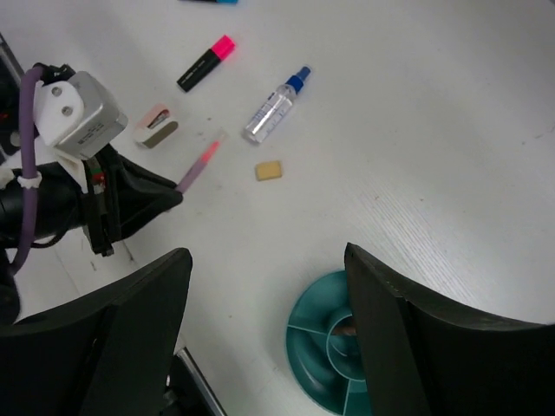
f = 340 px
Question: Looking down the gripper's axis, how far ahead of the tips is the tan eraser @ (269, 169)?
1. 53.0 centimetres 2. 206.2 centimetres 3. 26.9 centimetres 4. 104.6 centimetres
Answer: 3

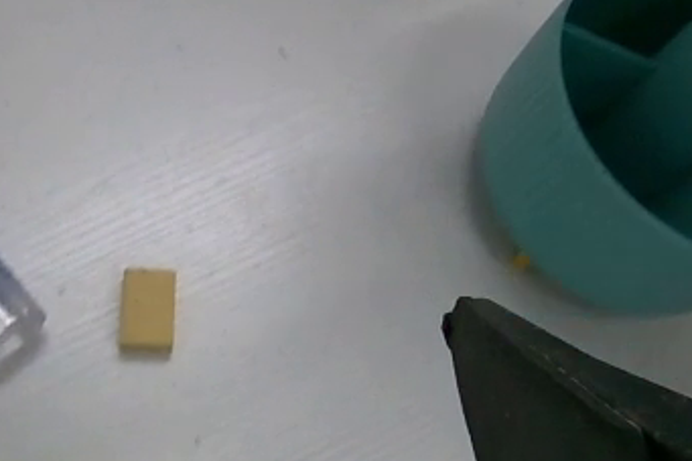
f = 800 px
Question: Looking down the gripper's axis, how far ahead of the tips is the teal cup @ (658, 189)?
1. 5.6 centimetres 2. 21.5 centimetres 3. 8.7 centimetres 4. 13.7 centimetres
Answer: 4

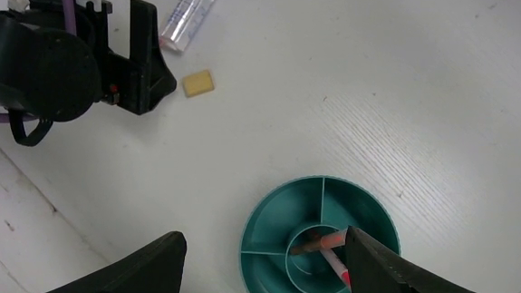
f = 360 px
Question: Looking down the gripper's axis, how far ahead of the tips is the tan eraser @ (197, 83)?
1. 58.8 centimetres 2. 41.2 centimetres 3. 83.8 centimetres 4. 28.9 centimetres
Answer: 4

